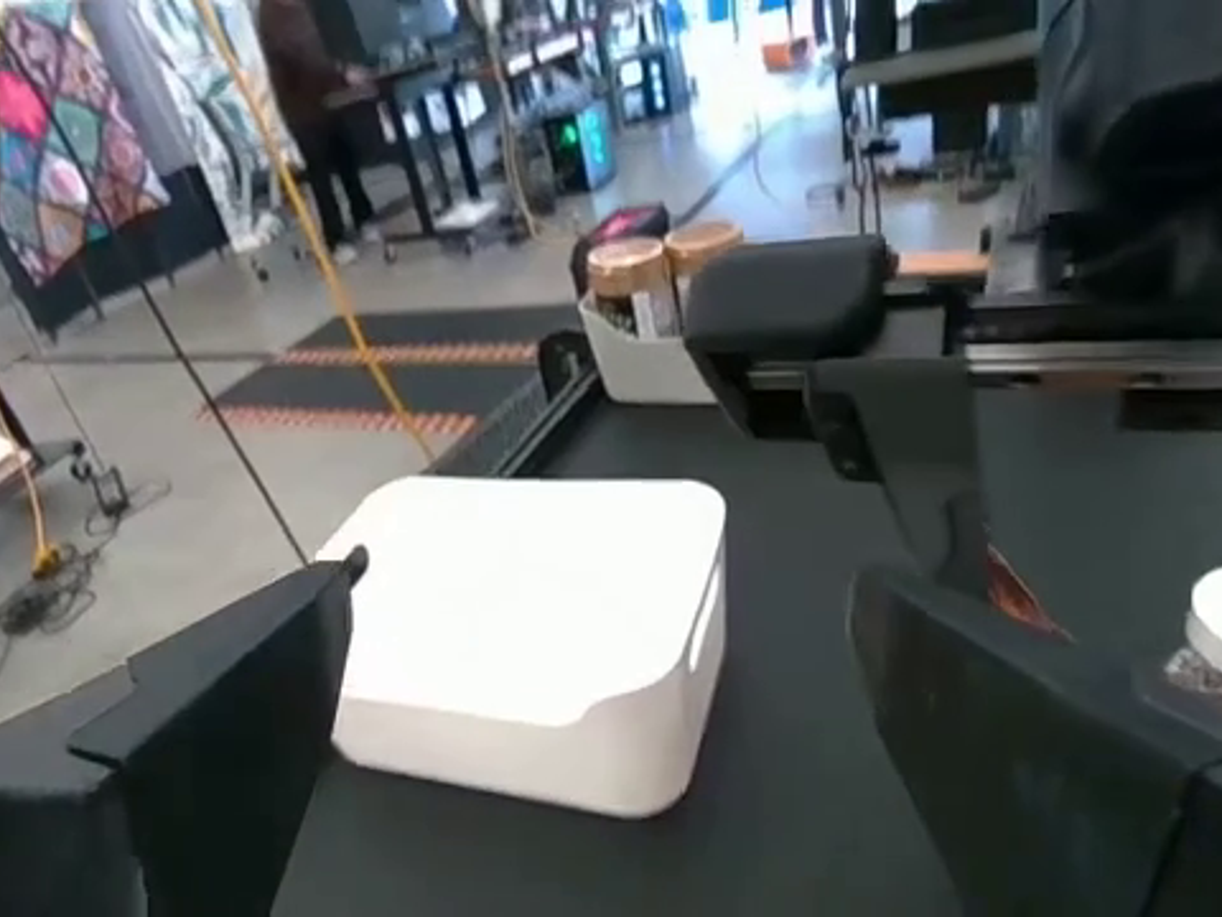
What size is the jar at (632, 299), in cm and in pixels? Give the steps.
Real size: about 7.8 cm
Edges: (622, 239), (639, 337)
Size in pixels = sqrt((639 - 622)^2 + (337 - 239)^2) = 99 px
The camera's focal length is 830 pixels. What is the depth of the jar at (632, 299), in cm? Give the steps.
Depth = focal length * real size / size in pixels = 830 * 7.8 / 99 = 65.4 cm
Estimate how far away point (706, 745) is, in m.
0.36
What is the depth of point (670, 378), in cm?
62.7
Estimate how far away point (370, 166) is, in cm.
461.7
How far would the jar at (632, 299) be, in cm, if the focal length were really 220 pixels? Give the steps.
Depth = focal length * real size / size in pixels = 220 * 7.8 / 99 = 17.3 cm
